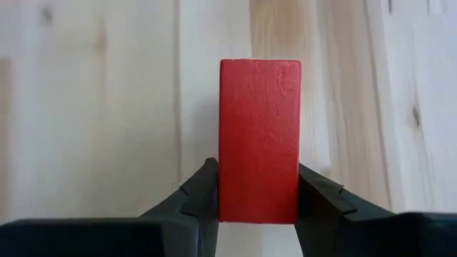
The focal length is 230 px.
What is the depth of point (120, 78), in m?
0.136
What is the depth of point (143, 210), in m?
0.129
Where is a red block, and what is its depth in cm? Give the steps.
Pixel: (259, 108)
Edge pixels: (256, 223), (260, 60)
Size in the image = sqrt((260 - 256)^2 + (223 - 60)^2) = 163 px
Physical size ≈ 6.0 cm
Distance from the camera = focal length * physical size / size in the image = 230 * 6.0 / 163 = 8.5 cm
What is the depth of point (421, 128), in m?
0.143
